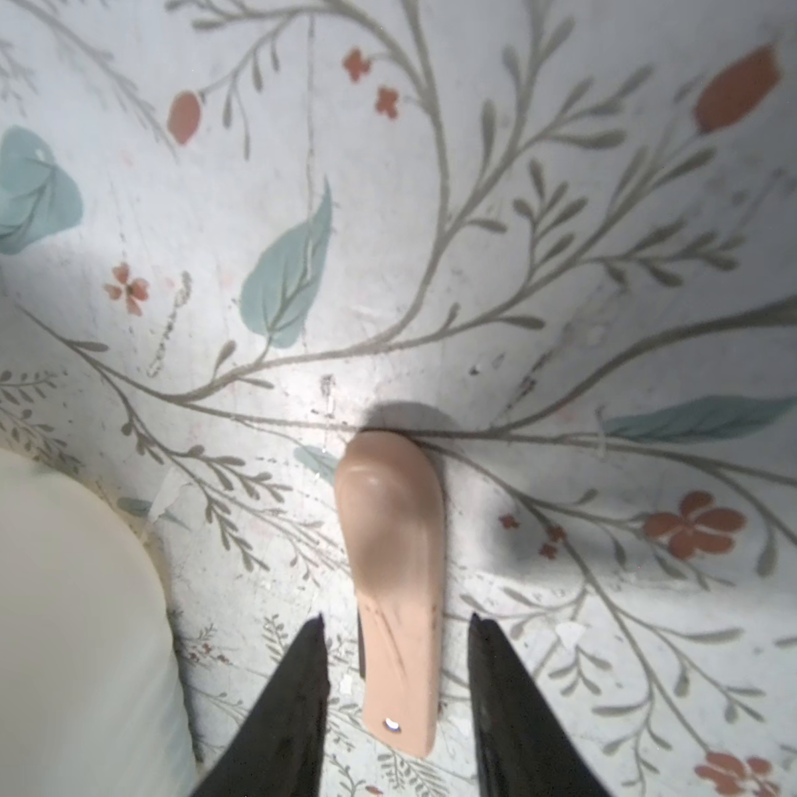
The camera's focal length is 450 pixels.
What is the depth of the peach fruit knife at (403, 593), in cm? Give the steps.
Real size ≈ 2.0 cm
Opposite edges: (357, 599), (444, 588)
Size in pixels = √((444 − 357)² + (599 − 588)²) = 88 px
Depth = focal length × real size ÷ size in pixels = 450 × 2.0 ÷ 88 = 10.2 cm
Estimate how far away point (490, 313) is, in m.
0.080
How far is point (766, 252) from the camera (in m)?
0.065
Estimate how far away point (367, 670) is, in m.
0.116
